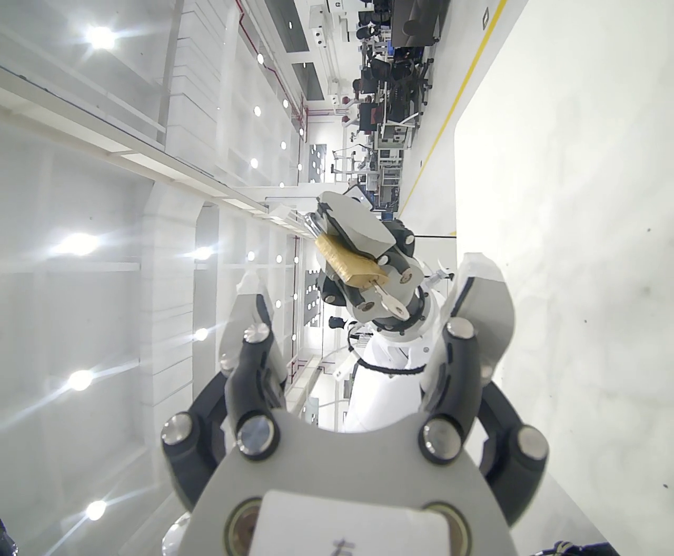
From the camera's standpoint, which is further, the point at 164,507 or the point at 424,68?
the point at 424,68

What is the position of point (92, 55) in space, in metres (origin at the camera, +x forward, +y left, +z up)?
(2.568, 2.867, 2.486)

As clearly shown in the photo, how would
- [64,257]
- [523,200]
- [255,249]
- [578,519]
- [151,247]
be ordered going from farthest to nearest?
[255,249], [151,247], [64,257], [523,200], [578,519]

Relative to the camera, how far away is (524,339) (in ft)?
1.139

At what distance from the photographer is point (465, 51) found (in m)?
2.704

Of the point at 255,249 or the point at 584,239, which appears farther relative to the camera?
the point at 255,249

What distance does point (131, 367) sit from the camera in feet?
11.319

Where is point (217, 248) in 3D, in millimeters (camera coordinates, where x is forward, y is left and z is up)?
(5018, 2417, 398)

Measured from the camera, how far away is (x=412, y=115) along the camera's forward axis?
17.652 feet

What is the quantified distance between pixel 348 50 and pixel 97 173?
19.725 feet

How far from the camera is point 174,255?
3.896 m

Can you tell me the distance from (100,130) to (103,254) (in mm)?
1491

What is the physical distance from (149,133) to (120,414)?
402.6cm

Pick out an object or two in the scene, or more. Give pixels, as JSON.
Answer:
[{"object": "small silver key", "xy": [392, 304]}]

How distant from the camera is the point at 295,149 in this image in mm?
7465

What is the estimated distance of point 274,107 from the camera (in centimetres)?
649.0

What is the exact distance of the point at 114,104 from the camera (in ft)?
9.554

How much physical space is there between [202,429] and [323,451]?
0.045 meters
